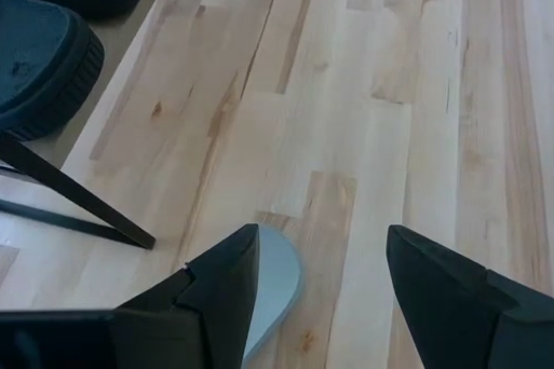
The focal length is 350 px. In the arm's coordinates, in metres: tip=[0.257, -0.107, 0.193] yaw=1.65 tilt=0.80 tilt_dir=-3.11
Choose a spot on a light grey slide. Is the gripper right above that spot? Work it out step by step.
Light grey slide: pixel (281, 273)
Where the gripper would land: (295, 305)
Gap right in the picture ≈ -0.011 m
Gap up in the picture ≈ 0.021 m
Picture right, in the arm's axes = (cos(yaw), sin(yaw)) = (cos(1.65), sin(1.65)) = (-0.079, 0.997)
Picture up, in the arm's axes = (-sin(yaw), cos(yaw)) = (-0.997, -0.079)
Move = gap right × picture right + gap up × picture up = -0.011 × (-0.079, 0.997) + 0.021 × (-0.997, -0.079) = (-0.020, -0.013) m
New position = tip + move = (0.257, -0.107) + (-0.020, -0.013) = (0.237, -0.120) m
Length of the move = √((-0.020)² + (-0.013)²) = 0.024 m
Lined up (within 0.02 m)? 0.024 ≥ 0.02, so no
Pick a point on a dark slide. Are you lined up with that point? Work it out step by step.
Dark slide: pixel (24, 54)
Where the gripper would land: (295, 305)
Gap right in the picture ≈ -0.129 m
Gap up in the picture ≈ 0.088 m
Picture right, in the arm's axes = (cos(yaw), sin(yaw)) = (cos(1.65), sin(1.65)) = (-0.079, 0.997)
Picture up, in the arm's axes = (-sin(yaw), cos(yaw)) = (-0.997, -0.079)
Move = gap right × picture right + gap up × picture up = -0.129 × (-0.079, 0.997) + 0.088 × (-0.997, -0.079) = (-0.078, -0.136) m
New position = tip + move = (0.257, -0.107) + (-0.078, -0.136) = (0.179, -0.243) m
Length of the move = √((-0.078)² + (-0.136)²) = 0.157 m
Lined up (within 0.02 m)? 0.157 ≥ 0.02, so no
